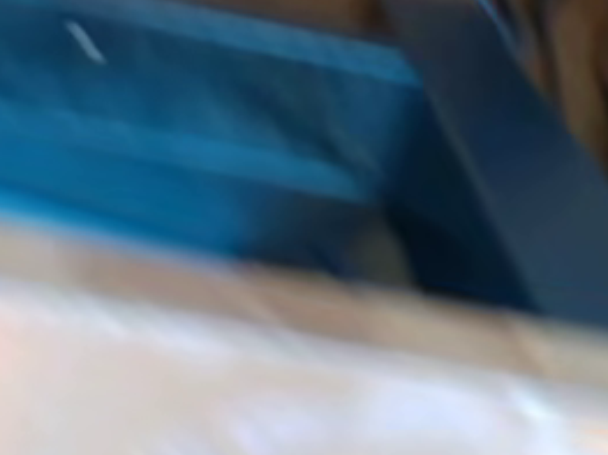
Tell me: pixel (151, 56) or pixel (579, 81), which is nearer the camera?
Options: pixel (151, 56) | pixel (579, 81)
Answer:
pixel (151, 56)
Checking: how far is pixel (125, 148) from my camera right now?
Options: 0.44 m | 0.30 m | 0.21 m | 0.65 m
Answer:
0.44 m
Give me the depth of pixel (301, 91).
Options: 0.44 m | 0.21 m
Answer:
0.44 m
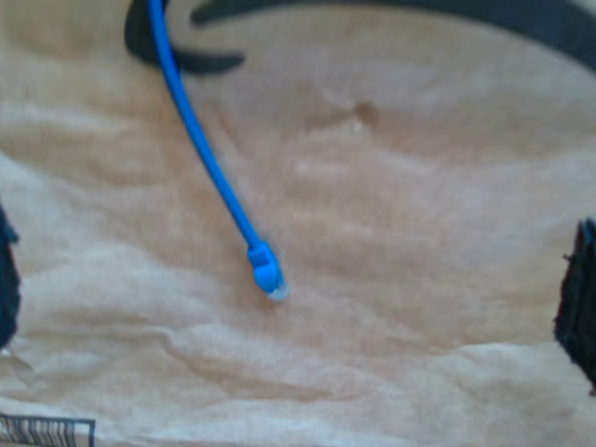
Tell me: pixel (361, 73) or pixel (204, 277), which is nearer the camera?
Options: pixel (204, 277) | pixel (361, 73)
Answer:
pixel (361, 73)
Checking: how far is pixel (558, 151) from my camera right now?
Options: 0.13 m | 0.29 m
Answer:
0.29 m
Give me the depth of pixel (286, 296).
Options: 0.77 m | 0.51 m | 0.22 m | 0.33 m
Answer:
0.33 m
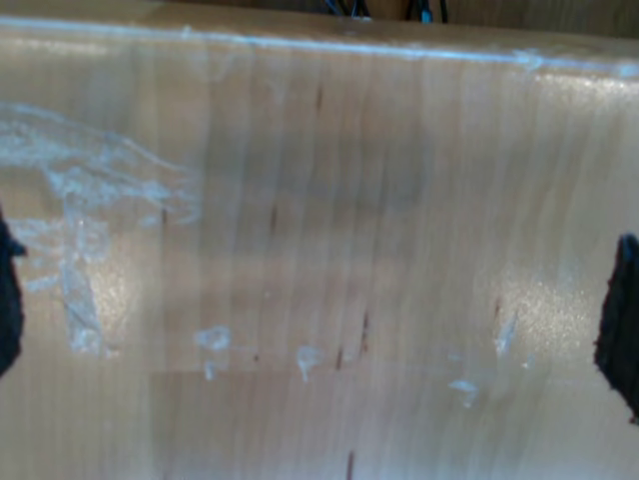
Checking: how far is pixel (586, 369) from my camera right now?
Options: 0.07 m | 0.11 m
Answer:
0.11 m
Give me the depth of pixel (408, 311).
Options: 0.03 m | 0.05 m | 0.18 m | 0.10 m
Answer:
0.10 m
